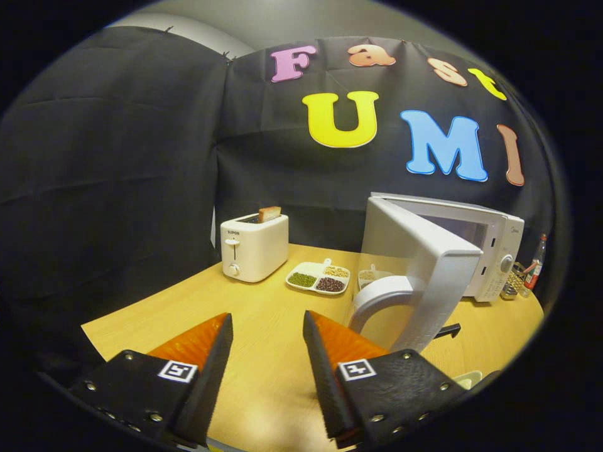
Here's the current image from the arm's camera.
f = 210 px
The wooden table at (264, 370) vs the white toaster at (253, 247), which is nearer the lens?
wooden table
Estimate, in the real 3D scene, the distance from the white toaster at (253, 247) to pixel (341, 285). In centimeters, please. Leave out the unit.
22.9
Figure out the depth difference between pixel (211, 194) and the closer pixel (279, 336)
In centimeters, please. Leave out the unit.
51.4
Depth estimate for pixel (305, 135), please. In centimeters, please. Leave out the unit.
73.3
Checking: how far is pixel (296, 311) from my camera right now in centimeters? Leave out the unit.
37.1
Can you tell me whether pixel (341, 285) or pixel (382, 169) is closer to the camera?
pixel (341, 285)
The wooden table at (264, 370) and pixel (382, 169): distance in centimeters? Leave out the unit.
74.4
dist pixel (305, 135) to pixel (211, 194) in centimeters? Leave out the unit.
48.4
